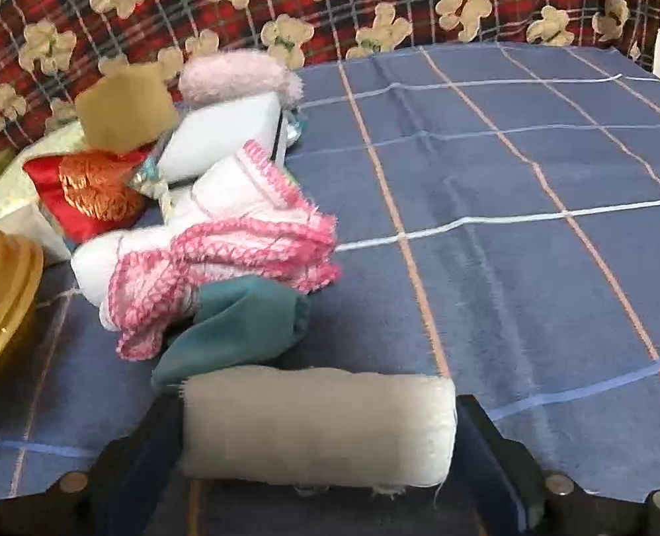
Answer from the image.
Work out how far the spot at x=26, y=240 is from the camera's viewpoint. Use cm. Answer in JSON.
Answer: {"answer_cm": 18.0}
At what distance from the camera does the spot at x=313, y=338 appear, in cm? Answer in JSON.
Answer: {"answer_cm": 15.6}
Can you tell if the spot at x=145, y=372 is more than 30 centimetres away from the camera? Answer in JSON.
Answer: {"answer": false}
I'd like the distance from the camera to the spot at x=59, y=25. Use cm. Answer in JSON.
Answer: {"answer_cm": 30.2}
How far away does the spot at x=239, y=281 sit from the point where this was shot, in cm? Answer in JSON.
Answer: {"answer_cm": 12.8}
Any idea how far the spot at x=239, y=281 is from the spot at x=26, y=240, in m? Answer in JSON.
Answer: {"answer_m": 0.150}
